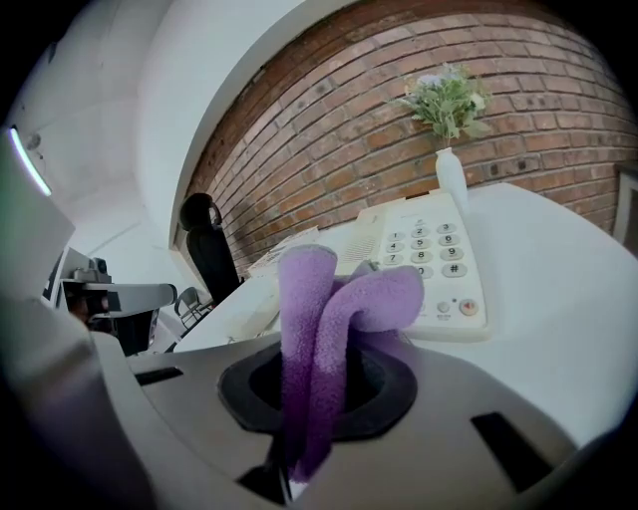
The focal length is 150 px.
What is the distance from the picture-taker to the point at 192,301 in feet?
7.002

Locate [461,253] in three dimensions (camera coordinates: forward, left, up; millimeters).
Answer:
(106, -124, 0)

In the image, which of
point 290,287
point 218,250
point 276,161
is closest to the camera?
point 290,287

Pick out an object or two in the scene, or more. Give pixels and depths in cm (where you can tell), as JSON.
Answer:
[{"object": "keypad", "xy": [439, 263], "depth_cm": 11.4}, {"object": "cloth", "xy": [330, 309]}]

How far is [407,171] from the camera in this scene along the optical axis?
37.2 cm

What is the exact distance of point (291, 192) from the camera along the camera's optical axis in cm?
57.7

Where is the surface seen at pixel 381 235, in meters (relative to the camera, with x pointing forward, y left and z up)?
(0.191, -0.079, 0.025)

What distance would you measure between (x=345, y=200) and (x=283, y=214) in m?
0.294

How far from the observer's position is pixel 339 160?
43.9cm

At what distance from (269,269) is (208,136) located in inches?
30.45

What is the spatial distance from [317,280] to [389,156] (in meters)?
0.462

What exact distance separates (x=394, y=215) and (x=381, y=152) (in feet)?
0.992

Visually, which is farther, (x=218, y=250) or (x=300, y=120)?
(x=218, y=250)

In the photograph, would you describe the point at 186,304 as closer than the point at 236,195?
No

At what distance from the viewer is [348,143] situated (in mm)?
400

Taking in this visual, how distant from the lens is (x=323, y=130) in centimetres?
40.5

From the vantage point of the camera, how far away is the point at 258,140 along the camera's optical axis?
50.9cm

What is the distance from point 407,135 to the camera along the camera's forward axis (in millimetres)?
320
